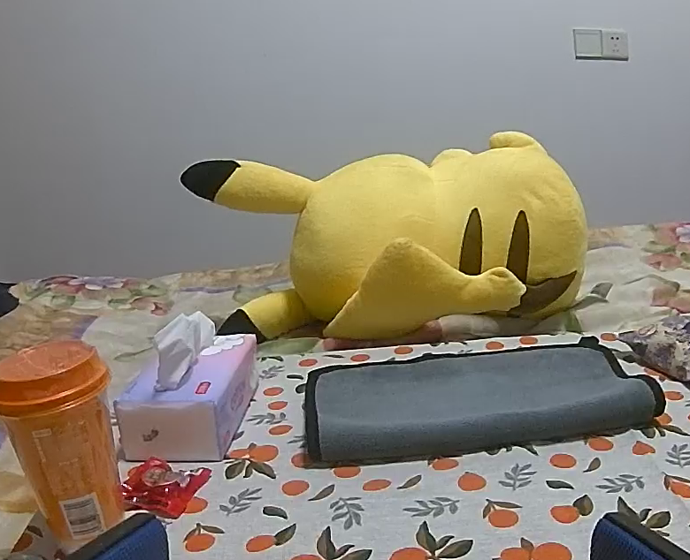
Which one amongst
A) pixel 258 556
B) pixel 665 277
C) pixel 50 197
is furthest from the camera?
pixel 50 197

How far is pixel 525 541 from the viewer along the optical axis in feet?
1.26

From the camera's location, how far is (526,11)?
1.75 m

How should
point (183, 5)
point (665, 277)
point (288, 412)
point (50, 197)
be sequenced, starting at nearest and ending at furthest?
1. point (288, 412)
2. point (665, 277)
3. point (183, 5)
4. point (50, 197)

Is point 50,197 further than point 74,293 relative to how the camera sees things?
Yes

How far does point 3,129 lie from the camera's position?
1.83 m

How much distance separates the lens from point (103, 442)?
0.40m

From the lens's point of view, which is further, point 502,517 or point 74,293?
point 74,293

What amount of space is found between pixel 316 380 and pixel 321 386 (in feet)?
0.06

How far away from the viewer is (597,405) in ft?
1.68

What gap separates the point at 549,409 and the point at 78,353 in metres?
0.36

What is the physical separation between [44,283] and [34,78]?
3.382ft

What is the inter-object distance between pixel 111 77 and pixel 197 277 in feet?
3.21

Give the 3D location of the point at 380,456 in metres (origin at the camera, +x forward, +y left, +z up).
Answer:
(0.499, -0.027, -0.137)

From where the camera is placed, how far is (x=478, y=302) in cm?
76.4

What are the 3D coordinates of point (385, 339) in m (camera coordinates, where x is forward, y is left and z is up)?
(0.798, -0.049, -0.072)

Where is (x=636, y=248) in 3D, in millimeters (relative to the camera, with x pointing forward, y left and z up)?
(1100, -518, 67)

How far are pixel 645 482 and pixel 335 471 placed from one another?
9.29 inches

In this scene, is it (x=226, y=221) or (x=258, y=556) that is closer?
(x=258, y=556)

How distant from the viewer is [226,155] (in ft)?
6.12

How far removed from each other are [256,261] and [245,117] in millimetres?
426

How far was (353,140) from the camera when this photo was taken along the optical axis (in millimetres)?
1858

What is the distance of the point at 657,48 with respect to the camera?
5.797 ft
